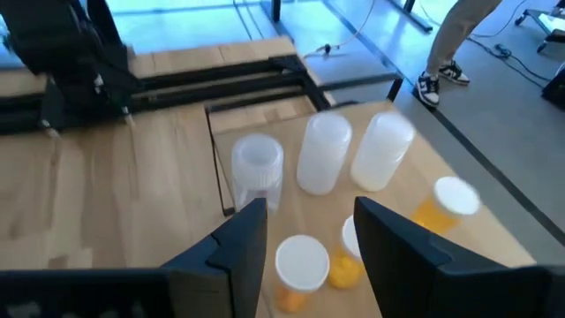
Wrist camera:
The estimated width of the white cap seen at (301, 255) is 1 inch.
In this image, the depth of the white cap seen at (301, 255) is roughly 5 inches.
